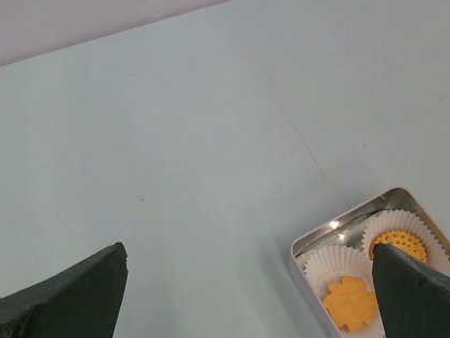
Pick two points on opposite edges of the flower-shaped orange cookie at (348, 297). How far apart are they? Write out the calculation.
Actual size ≈ 3.8 cm
Opposite edges: (339, 282), (364, 324)
Apparent size = √((364 - 339)² + (324 - 282)²) = 49 px
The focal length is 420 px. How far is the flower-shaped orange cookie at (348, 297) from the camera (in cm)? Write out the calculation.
Depth = focal length · actual size / apparent size = 420 · 3.8 / 49 = 32.6 cm
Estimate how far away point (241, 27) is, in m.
0.504
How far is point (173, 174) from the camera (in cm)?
42.3
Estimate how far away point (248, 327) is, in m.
0.356
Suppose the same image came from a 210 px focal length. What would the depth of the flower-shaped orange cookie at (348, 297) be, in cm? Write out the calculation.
Depth = focal length · actual size / apparent size = 210 · 3.8 / 49 = 16.3 cm
